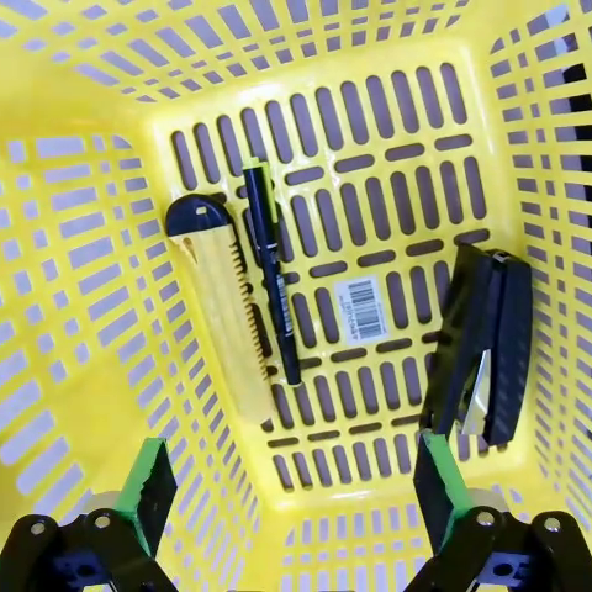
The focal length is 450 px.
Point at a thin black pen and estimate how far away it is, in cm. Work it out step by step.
Pixel: (273, 276)
Edge pixels: (252, 162), (287, 383)
Apparent size = √((287 - 252)² + (383 - 162)²) = 224 px
Real size ≈ 12.9 cm
Distance from the camera = focal length · real size / apparent size = 450 · 12.9 / 224 = 25.9 cm
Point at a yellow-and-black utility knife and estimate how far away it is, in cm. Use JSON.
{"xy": [222, 315], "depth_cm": 24.5}
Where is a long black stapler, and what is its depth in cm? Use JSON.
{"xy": [486, 344], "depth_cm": 22.0}
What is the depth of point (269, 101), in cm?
22.2
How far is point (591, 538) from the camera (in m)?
0.181
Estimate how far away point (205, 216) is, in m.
0.230
